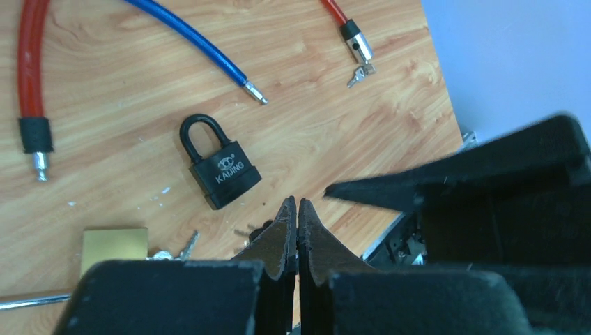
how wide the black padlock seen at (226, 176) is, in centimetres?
roughly 5 cm
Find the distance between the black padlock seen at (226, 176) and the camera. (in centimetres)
roughly 28 cm
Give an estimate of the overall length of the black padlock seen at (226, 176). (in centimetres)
roughly 9 cm
